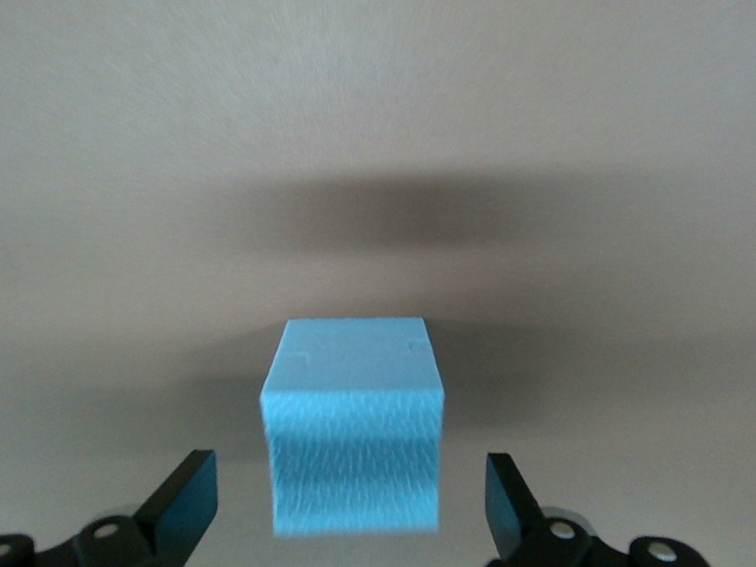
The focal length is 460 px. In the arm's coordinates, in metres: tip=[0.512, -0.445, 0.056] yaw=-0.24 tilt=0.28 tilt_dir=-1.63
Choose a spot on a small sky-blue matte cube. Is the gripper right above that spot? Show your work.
Small sky-blue matte cube: pixel (353, 427)
Going straight down, the gripper lands at: (352, 461)
Gap right in the picture ≈ 0.001 m
Gap up in the picture ≈ 0.026 m
Picture right, in the arm's axes = (cos(yaw), sin(yaw)) = (cos(-0.24), sin(-0.24)) = (0.971, -0.238)
Picture up, in the arm's axes = (-sin(yaw), cos(yaw)) = (0.238, 0.971)
Move = gap right × picture right + gap up × picture up = 0.001 × (0.971, -0.238) + 0.026 × (0.238, 0.971) = (0.007, 0.025) m
New position = tip + move = (0.512, -0.445) + (0.007, 0.025) = (0.519, -0.420) m
Length of the move = √(0.007² + 0.025²) = 0.026 m
Lined up (within 0.02 m)? 0.026 ≥ 0.02, so no
